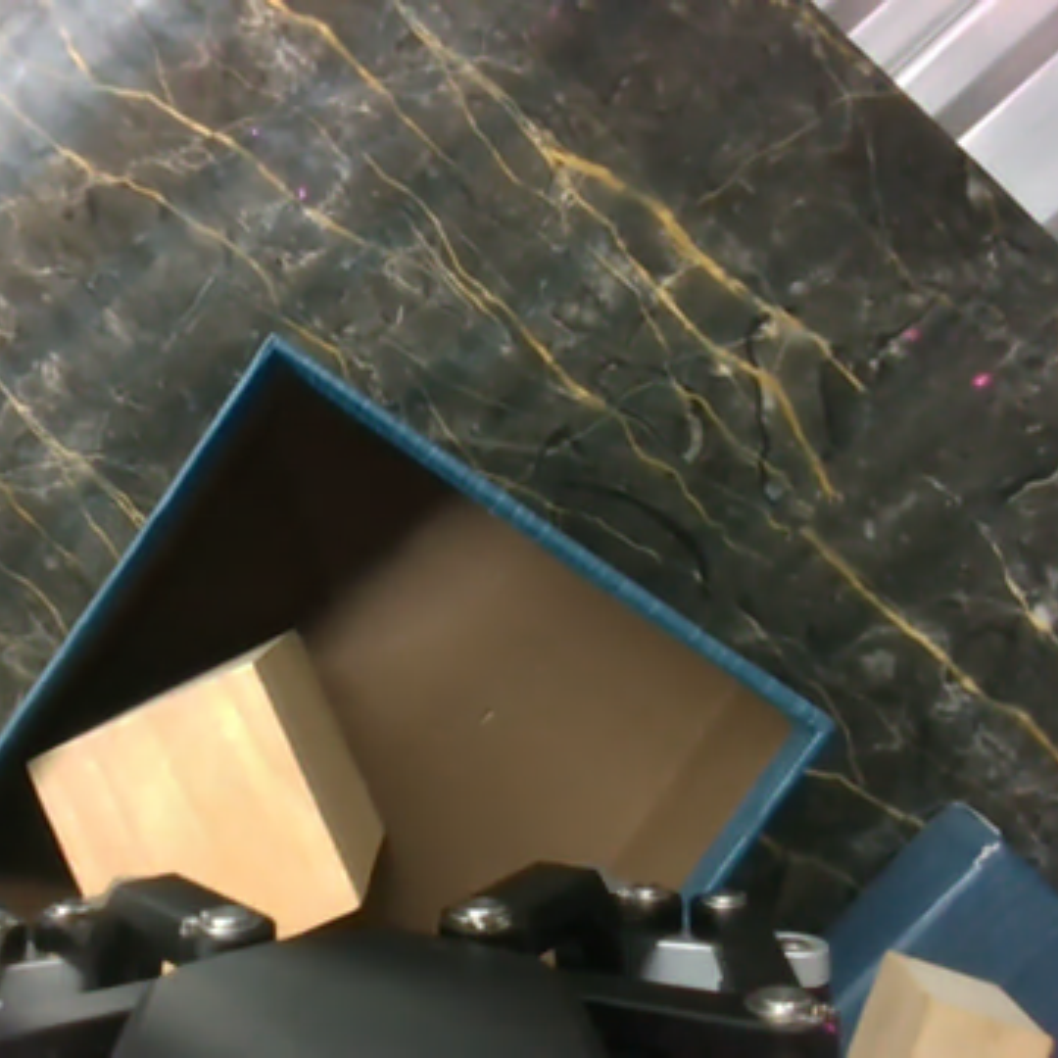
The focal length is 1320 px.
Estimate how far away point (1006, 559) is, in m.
0.343
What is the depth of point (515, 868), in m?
0.350
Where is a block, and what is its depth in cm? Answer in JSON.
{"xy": [210, 792], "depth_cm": 29.6}
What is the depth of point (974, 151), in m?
0.341
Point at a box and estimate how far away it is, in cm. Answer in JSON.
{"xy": [568, 736], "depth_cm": 34.8}
